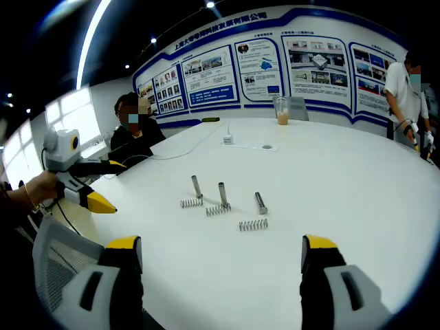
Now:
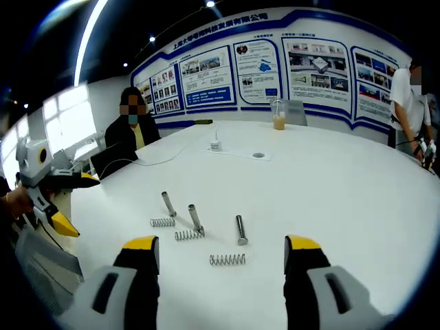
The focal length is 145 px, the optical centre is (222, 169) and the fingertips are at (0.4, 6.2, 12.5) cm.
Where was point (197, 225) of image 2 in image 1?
[224, 201]
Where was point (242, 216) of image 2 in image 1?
[259, 193]
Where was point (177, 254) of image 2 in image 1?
[209, 226]
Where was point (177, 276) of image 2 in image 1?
[210, 243]
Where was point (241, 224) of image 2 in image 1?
[260, 198]
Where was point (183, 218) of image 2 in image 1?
[209, 198]
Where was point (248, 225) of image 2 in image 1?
[266, 199]
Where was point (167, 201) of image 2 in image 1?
[196, 184]
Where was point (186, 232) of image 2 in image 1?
[215, 207]
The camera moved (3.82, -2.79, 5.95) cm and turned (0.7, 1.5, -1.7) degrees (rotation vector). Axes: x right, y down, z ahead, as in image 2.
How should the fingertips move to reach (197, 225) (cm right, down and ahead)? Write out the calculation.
Same point in image 1: (224, 201)
Lens distortion: too large to triangulate
Estimated depth ~ 23.5 cm
Right of the camera ~ -4.3 cm
Down from the camera ~ 9.7 cm
From the fingertips = (right, down, depth) - fingertips = (-4.3, 9.7, 23.5) - (0.4, 6.2, 12.5) = (-4.7, 3.5, 11.0) cm
Between the fingers? no
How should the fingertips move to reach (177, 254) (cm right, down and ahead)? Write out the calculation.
Same point in image 1: (209, 226)
Lens distortion: too large to triangulate
Estimated depth ~ 19.8 cm
Right of the camera ~ -7.3 cm
Down from the camera ~ 13.8 cm
From the fingertips = (right, down, depth) - fingertips = (-7.3, 13.8, 19.8) - (0.4, 6.2, 12.5) = (-7.7, 7.6, 7.3) cm
Between the fingers? no
